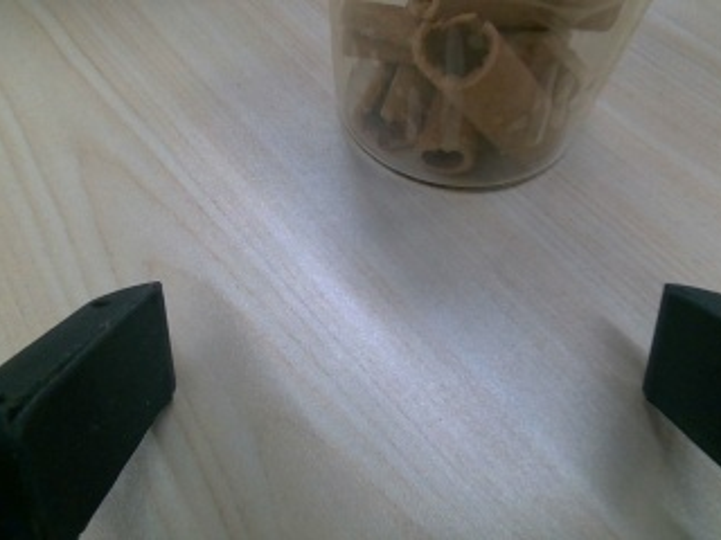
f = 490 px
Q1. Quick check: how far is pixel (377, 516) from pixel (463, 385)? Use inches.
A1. 1.1

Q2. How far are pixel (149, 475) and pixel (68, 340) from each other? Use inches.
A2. 1.5

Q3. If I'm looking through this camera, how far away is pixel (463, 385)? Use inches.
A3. 3.8

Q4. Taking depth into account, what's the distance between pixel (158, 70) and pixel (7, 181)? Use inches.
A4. 1.9

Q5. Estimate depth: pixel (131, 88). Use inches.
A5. 5.3

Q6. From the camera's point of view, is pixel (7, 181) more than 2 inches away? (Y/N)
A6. Y

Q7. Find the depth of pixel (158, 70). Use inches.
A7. 5.4

